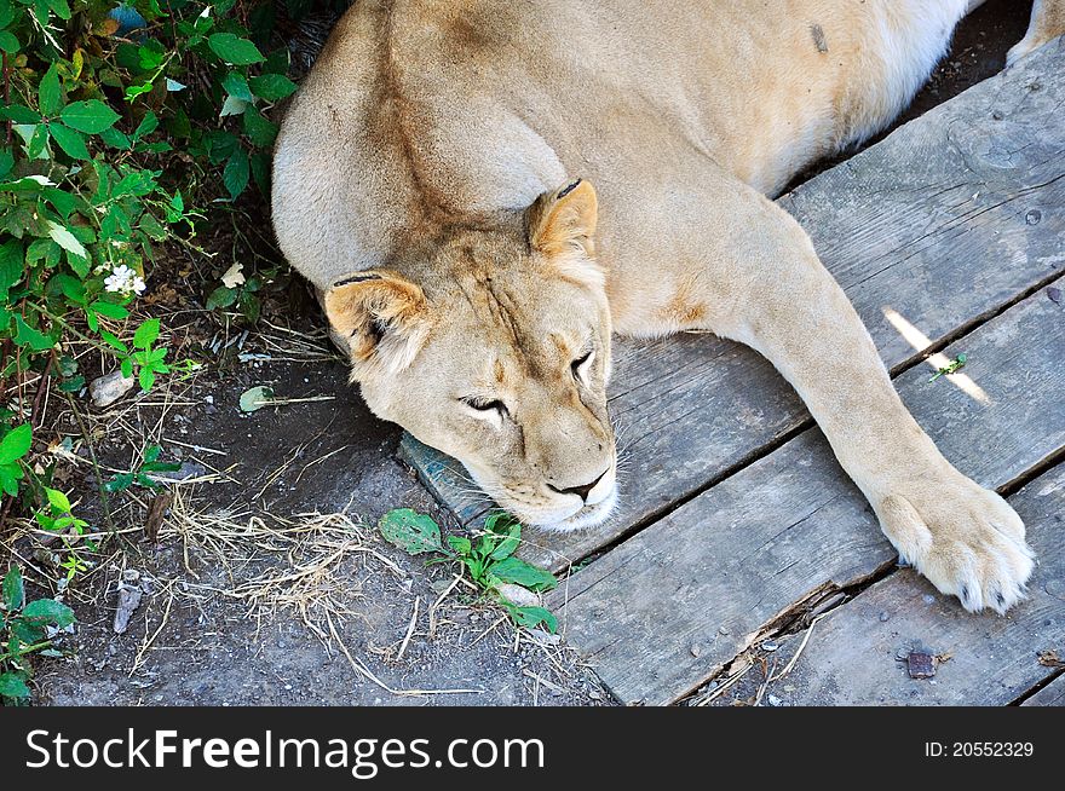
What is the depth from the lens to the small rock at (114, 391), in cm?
333.0
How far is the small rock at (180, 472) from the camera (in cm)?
324.6
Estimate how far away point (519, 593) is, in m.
2.92
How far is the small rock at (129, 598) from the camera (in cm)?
292.4
